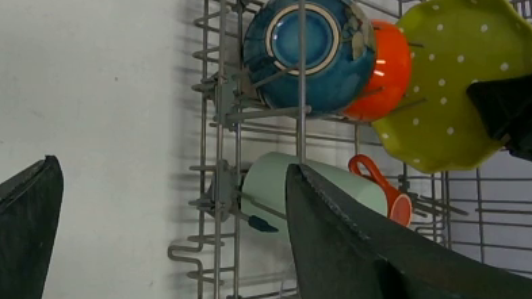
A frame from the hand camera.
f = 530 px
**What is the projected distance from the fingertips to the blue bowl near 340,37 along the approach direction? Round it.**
around 24 cm

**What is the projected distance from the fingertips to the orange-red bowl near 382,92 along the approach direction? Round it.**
around 26 cm

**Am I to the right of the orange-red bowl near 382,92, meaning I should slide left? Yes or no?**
no

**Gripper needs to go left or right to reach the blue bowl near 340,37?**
right

